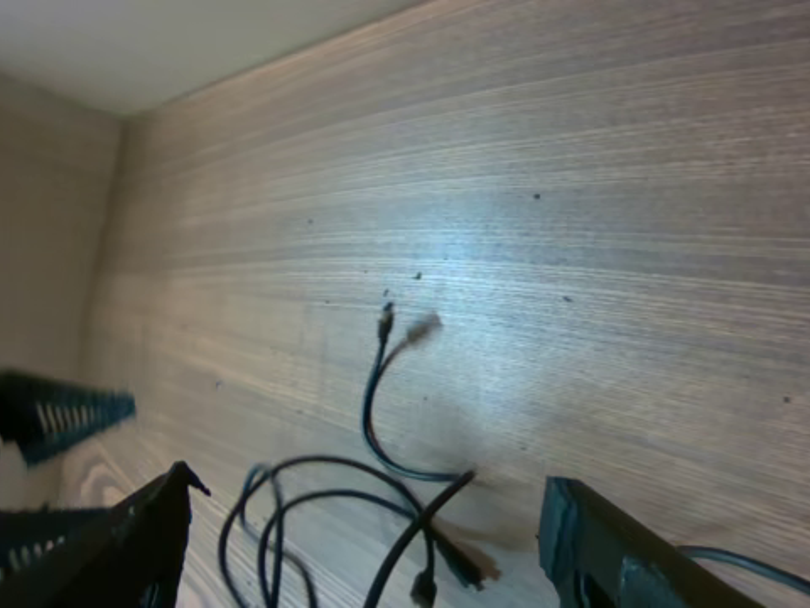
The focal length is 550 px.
[request] How far is the small plug located at [424, 585] from where the picture was taken in cm?
[reply] 39.9
[request] You're looking through the wrist camera. How would you move to aim straight at the small plug located at [424, 585] in cm? Use signs: + is right and up.
[reply] (3.7, -28.3)
